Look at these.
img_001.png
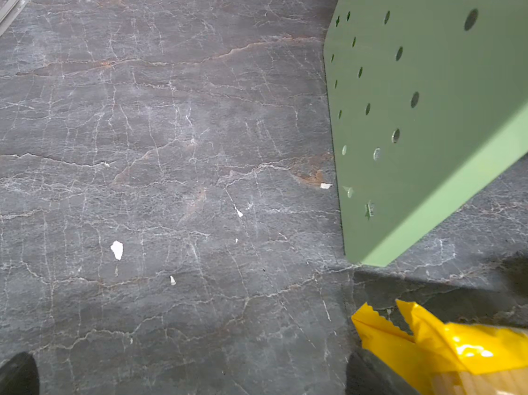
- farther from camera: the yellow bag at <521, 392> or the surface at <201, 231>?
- The surface at <201, 231>.
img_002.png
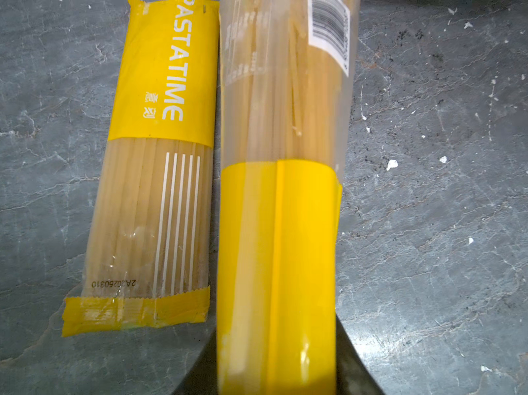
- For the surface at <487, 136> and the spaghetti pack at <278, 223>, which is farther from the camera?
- The surface at <487, 136>.
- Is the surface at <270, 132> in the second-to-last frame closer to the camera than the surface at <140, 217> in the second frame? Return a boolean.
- False
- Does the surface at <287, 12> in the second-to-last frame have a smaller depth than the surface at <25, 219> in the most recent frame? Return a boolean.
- False
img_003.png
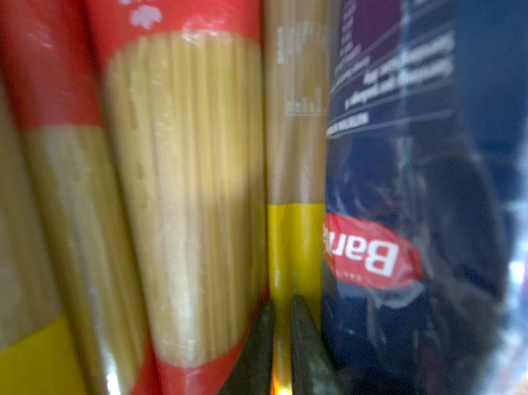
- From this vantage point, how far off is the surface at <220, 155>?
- Approx. 7.7 centimeters.
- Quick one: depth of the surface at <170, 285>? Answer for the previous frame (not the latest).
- Approx. 15.9 centimeters.
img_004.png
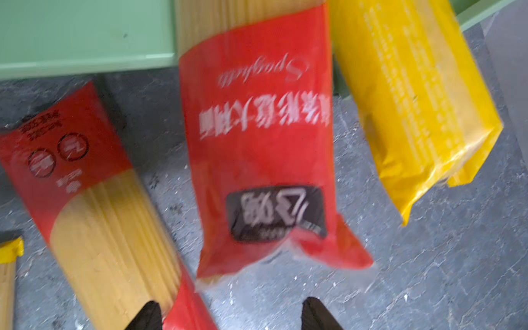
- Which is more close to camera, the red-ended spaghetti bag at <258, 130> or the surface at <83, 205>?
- The red-ended spaghetti bag at <258, 130>.
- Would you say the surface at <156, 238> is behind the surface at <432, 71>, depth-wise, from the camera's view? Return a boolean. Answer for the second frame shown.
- False
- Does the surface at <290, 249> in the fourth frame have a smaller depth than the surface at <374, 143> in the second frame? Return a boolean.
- True
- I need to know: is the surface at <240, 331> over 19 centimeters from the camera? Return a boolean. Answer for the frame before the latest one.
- False
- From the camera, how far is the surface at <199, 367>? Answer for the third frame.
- Approx. 8.3 centimeters.
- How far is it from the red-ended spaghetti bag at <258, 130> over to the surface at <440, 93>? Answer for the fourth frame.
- Approx. 10.2 centimeters.
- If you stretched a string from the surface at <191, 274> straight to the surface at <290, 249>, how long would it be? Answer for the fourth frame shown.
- Approx. 16.0 centimeters.
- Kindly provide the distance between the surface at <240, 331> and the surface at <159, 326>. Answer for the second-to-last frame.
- Approx. 2.9 centimeters.
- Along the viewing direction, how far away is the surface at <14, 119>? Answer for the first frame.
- Approx. 18.6 centimeters.
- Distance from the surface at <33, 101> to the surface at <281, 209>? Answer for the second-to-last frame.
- Approx. 8.4 centimeters.
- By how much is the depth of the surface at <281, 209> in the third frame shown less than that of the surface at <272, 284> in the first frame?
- 7.7 centimeters.
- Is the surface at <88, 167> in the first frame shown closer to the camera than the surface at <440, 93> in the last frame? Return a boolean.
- False
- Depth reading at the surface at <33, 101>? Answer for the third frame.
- Approx. 7.3 centimeters.
